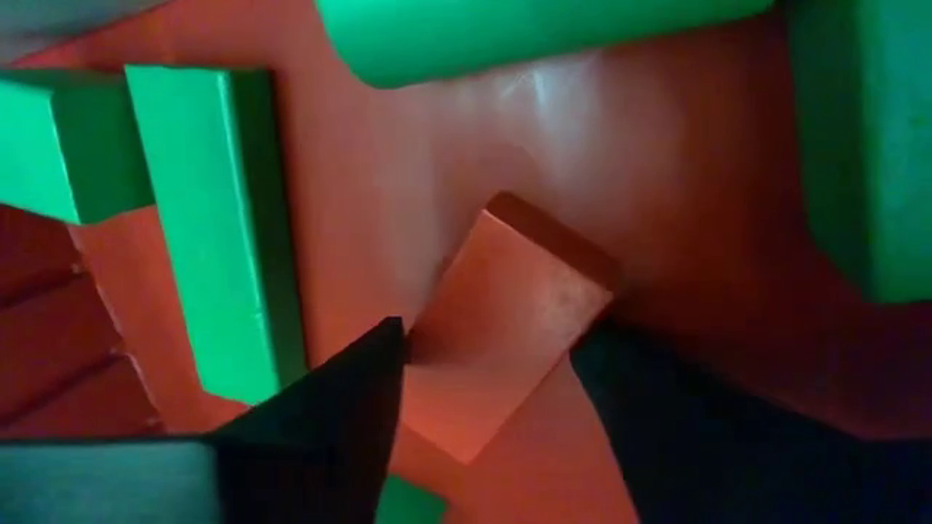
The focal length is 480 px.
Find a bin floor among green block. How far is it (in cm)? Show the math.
Position in the image: (219, 232)
Edge pixels: (165, 238), (287, 219)
Apparent size = sqrt((287 - 165)^2 + (238 - 219)^2) = 123 px
True size: about 3.2 cm
Distance = focal length * true size / apparent size = 480 * 3.2 / 123 = 12.5 cm
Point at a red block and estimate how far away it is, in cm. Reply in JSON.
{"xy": [501, 335], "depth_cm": 10.0}
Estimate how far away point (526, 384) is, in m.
0.102
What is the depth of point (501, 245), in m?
0.093
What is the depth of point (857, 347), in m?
0.091
